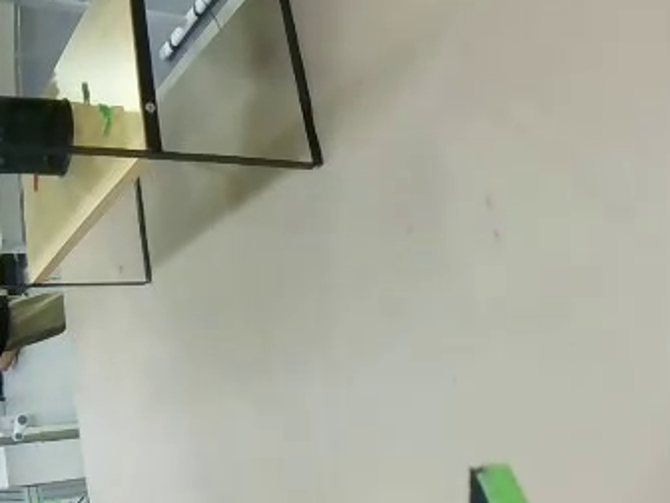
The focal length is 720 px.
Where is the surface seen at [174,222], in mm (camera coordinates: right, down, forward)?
(-194, -36, 852)

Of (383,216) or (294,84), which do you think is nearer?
(383,216)

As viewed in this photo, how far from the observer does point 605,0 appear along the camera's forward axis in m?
0.388

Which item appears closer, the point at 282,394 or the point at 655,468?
the point at 655,468

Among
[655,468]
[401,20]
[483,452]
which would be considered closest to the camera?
[655,468]

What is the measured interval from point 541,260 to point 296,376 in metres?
0.291

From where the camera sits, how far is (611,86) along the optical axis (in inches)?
15.37

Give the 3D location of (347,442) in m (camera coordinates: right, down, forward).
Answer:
(0.013, 0.159, 0.586)

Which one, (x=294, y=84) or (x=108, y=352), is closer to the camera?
(x=294, y=84)

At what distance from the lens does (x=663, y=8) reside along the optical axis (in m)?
0.359

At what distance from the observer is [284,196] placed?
2.174 feet

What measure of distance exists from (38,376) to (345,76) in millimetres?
3799

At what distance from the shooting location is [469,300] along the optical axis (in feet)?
1.585

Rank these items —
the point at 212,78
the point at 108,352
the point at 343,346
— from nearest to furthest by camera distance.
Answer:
the point at 343,346
the point at 212,78
the point at 108,352

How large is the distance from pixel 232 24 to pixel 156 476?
0.590 metres

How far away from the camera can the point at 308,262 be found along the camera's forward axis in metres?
0.632

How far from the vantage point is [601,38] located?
15.47 inches

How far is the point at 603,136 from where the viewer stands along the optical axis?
39.6 centimetres

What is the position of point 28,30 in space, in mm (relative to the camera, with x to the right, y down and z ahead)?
(-1271, -950, 2735)

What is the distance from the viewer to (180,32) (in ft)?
9.002

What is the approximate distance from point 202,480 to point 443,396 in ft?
1.355

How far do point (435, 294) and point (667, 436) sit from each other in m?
0.199

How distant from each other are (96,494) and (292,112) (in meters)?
0.806
